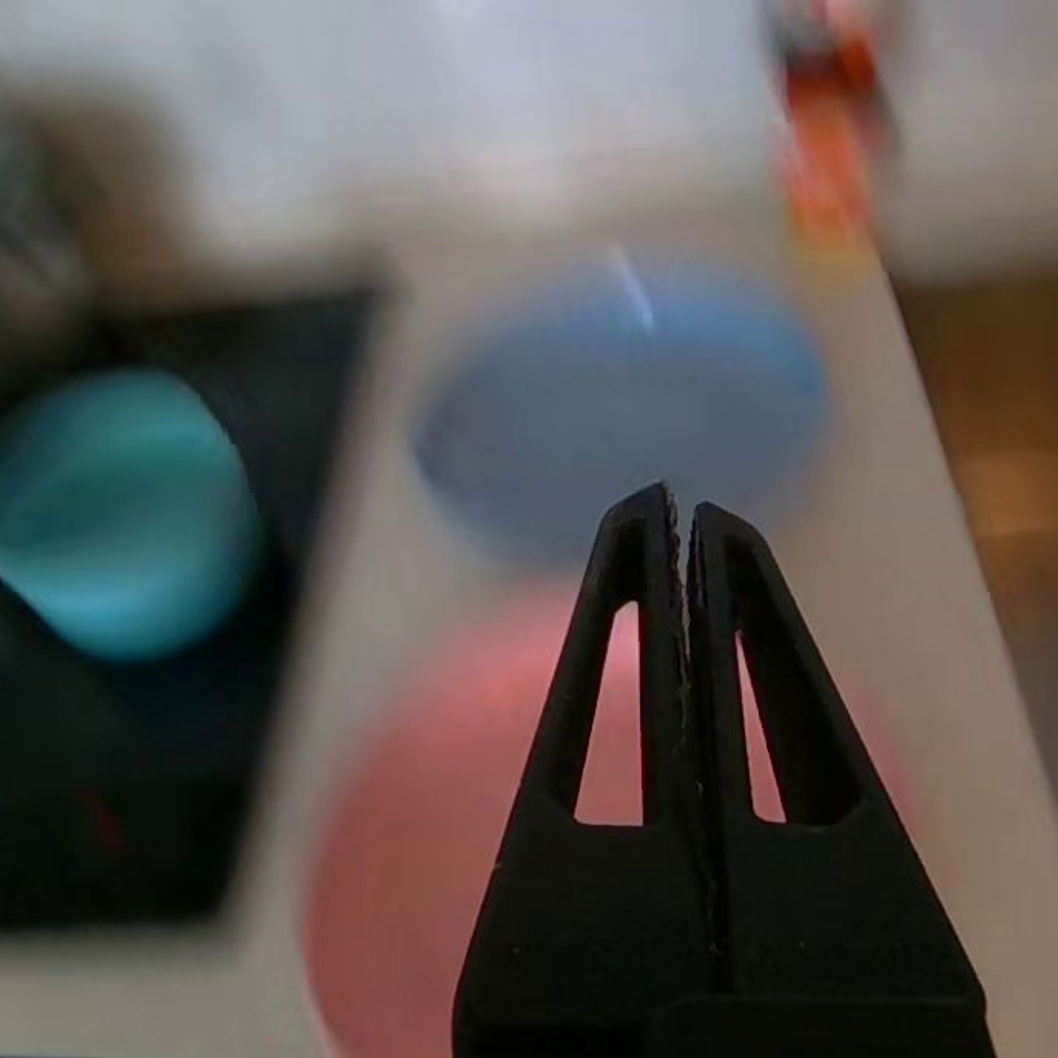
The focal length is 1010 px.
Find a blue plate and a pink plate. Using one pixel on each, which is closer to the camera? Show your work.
Blue plate: pixel (622, 395), depth ≈ 52.7 cm
Pink plate: pixel (440, 864), depth ≈ 36.1 cm
Depths: 36.1 < 52.7
Answer: pink plate
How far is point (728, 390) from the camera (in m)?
0.511
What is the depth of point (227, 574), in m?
0.454
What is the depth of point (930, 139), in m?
0.646
